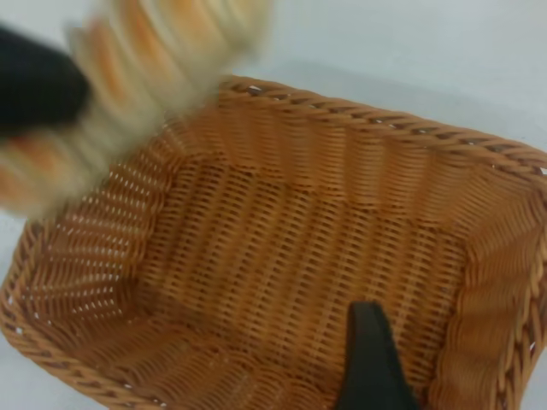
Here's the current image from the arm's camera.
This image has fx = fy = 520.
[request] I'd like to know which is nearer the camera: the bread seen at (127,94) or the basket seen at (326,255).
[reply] the bread
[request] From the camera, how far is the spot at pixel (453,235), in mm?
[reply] 335 millimetres
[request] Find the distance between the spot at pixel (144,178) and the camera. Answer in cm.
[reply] 38.1 centimetres
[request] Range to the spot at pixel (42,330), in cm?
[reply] 31.1 centimetres
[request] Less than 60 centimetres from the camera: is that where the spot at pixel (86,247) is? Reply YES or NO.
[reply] YES
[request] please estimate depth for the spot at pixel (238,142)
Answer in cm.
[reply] 36.3 centimetres
